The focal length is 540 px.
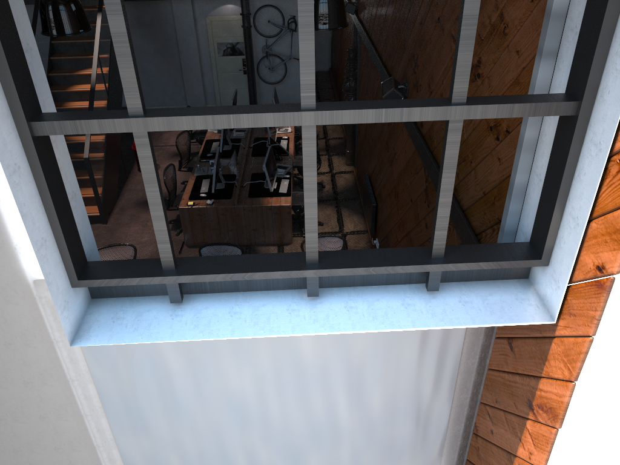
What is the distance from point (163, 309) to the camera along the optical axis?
9.03ft

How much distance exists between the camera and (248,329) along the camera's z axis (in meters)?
2.62

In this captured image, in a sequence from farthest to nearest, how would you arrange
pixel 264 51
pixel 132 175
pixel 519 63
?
pixel 264 51
pixel 132 175
pixel 519 63

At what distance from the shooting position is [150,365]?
3474mm

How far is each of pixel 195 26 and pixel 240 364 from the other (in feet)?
36.4

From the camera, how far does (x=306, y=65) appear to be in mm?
2103

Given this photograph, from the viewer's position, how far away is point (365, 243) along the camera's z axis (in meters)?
8.69

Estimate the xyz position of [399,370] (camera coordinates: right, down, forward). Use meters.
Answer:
(0.60, 0.92, 3.61)

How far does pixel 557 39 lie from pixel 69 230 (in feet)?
7.89

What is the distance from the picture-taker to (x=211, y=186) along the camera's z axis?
884 cm

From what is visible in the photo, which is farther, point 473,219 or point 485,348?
point 473,219

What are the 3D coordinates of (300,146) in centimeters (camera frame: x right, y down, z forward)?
(-21, -190, 1185)

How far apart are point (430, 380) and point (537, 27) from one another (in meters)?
2.29

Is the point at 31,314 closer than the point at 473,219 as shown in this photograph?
Yes

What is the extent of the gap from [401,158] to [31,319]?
431 centimetres

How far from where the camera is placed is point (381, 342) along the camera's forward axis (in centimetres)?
346

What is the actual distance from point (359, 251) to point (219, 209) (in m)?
5.88

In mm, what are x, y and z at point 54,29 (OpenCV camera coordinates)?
(-2272, -1809, 4781)

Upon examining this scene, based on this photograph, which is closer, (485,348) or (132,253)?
(485,348)

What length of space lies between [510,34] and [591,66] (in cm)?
103

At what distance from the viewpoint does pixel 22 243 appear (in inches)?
115

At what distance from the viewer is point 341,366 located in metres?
3.56

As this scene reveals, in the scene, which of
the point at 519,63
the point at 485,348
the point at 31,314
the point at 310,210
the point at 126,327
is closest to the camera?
the point at 310,210
